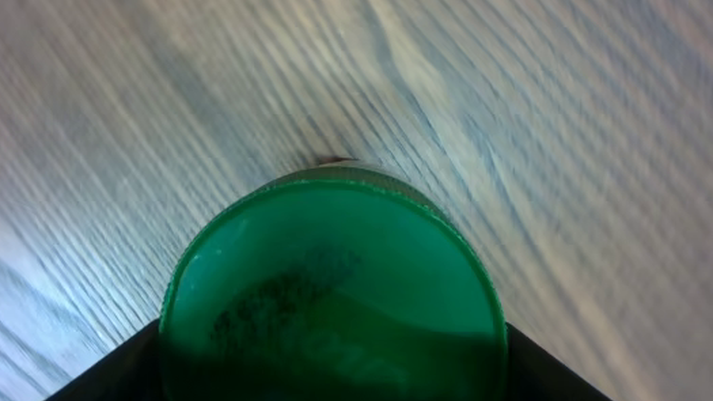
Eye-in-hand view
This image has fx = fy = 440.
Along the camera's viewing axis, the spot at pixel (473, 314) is eight centimetres out.
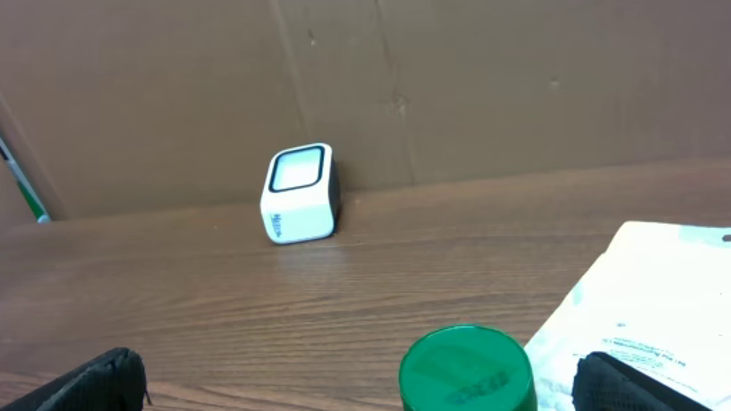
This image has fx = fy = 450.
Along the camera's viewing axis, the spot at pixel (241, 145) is seventy-three centimetres out.
